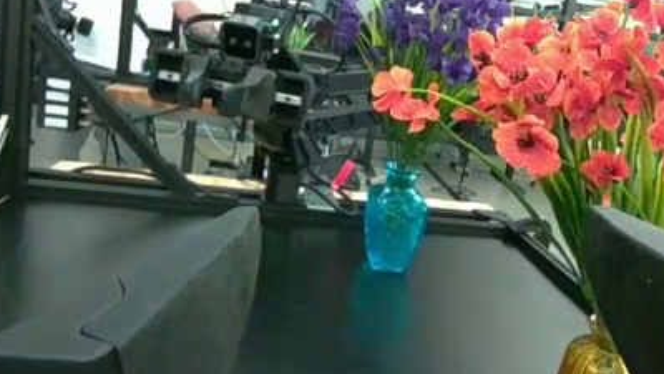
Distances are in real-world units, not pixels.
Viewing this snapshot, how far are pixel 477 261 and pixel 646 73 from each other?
20.30 inches

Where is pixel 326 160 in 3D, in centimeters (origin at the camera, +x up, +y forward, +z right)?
(4.2, 84.5, -0.7)

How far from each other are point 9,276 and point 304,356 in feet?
0.957

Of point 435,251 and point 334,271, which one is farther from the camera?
point 435,251

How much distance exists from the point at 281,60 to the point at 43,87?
34.5 cm

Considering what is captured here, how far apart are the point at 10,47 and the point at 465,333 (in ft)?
2.135

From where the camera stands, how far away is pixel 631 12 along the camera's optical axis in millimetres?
251

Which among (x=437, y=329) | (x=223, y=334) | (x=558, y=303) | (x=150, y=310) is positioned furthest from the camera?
(x=558, y=303)

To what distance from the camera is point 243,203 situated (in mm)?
781

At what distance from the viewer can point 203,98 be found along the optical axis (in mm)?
615

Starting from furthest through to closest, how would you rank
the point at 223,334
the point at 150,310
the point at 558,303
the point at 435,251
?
the point at 435,251, the point at 558,303, the point at 223,334, the point at 150,310

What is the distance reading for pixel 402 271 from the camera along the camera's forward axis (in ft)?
2.201

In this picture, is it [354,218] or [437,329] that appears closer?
[437,329]

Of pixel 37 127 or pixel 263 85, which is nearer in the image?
pixel 263 85

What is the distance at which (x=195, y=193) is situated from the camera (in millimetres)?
786

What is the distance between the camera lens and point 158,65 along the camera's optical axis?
2.007ft

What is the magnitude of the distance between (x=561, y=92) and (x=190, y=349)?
0.831ft

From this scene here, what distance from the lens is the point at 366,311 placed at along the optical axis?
0.564m

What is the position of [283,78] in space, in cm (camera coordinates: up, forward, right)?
(12.5, 62.2, -5.5)

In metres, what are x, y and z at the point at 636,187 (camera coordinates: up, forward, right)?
(0.000, 0.262, 0.156)

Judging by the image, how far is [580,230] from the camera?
0.283 m

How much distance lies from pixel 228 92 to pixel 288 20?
0.172 meters

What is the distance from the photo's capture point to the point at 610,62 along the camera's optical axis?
264 mm
